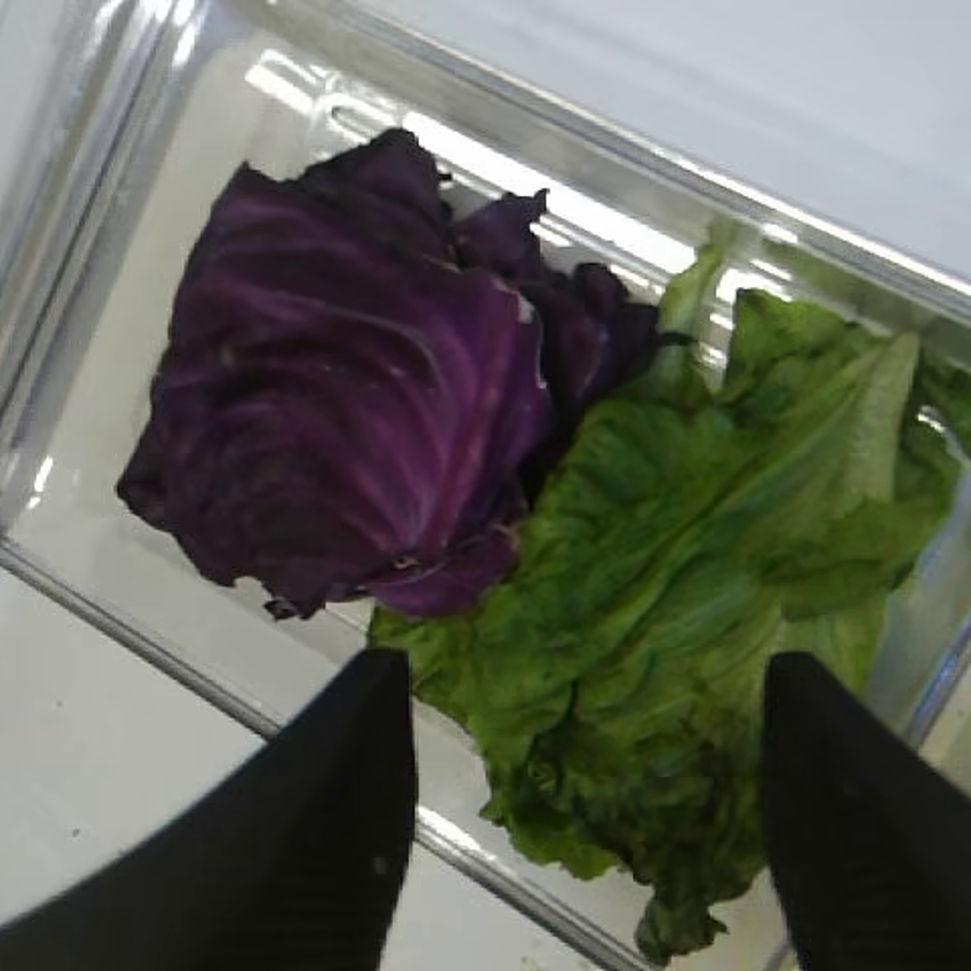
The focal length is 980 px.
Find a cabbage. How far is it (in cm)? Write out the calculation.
Position in the image: (355, 413)
Endpoints: (230, 586), (481, 206)
Apparent size = √((481 − 230)² + (586 − 206)²) = 455 px
Real size ≈ 10.0 cm
Distance = focal length × real size / apparent size = 980 × 10.0 / 455 = 21.5 cm
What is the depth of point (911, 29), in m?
0.212
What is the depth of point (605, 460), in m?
0.196
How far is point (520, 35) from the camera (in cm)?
22.8
